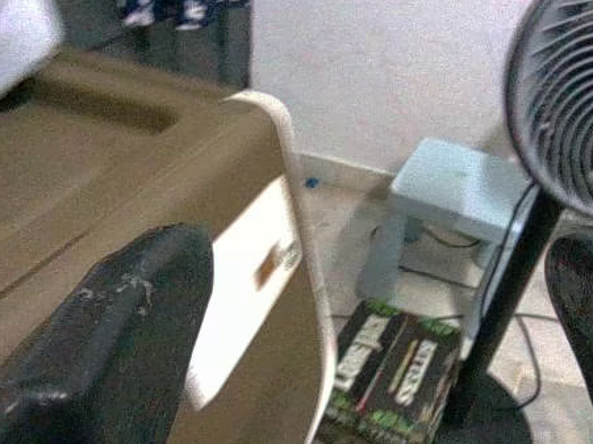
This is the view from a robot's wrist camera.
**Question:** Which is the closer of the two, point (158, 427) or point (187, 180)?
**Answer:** Point (158, 427).

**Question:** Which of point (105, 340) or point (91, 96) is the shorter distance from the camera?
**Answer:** Point (105, 340).

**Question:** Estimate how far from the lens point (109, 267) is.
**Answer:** 0.078 m.

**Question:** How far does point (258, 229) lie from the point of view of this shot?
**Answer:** 0.241 m.

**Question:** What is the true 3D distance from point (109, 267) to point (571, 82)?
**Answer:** 0.471 m.

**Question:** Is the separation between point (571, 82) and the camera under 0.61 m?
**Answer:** Yep.

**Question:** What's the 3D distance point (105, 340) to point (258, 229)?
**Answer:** 0.177 m.

